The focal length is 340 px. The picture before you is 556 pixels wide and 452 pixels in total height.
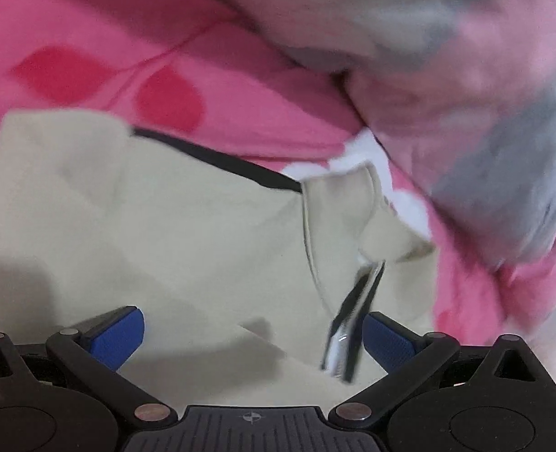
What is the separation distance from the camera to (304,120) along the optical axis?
0.266m

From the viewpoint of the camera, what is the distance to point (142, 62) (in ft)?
0.689

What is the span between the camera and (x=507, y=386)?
58mm

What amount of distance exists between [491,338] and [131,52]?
0.417 metres

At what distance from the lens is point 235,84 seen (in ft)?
0.789

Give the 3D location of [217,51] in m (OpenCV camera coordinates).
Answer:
(-0.044, -0.132, 0.231)

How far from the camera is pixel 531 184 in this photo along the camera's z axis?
11.98 inches

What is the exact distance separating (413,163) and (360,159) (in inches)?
3.37

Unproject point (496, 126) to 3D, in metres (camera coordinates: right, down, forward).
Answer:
(0.225, -0.102, 0.286)

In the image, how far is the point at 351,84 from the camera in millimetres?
264

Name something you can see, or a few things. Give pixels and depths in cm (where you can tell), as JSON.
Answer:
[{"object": "beige zip jacket", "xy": [161, 230]}, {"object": "pink bed", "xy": [79, 26], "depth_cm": 18.8}]

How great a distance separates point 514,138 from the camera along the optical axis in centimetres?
28.7

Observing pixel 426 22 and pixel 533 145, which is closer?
pixel 426 22

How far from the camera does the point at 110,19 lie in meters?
0.200

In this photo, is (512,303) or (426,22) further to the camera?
(512,303)

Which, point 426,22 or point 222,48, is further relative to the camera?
point 222,48

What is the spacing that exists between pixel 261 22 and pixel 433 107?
18.1 centimetres

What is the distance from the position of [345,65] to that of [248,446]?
9.28 inches
